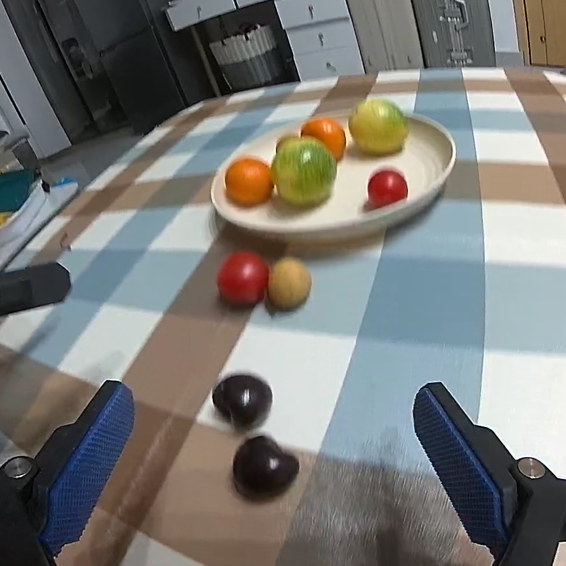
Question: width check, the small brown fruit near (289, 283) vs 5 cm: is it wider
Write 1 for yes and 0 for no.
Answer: 0

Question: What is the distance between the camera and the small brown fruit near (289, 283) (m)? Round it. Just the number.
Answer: 0.21

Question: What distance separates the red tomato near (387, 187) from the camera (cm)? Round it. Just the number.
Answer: 24

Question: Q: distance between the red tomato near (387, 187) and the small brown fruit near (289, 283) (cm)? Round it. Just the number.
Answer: 10

